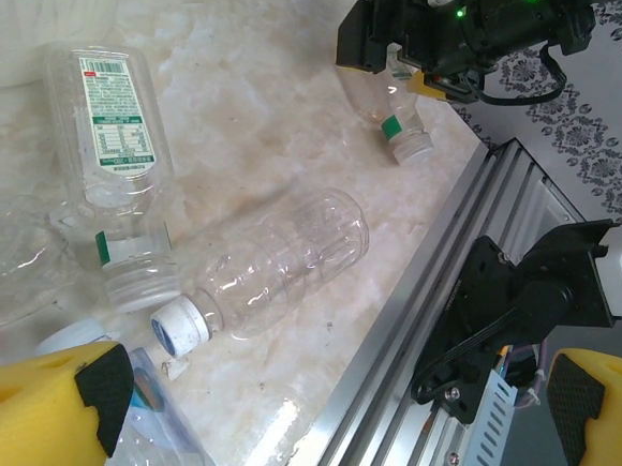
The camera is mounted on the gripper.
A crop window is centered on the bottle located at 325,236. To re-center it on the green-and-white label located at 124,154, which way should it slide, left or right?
left

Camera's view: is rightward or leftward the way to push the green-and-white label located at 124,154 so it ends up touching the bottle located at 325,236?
rightward

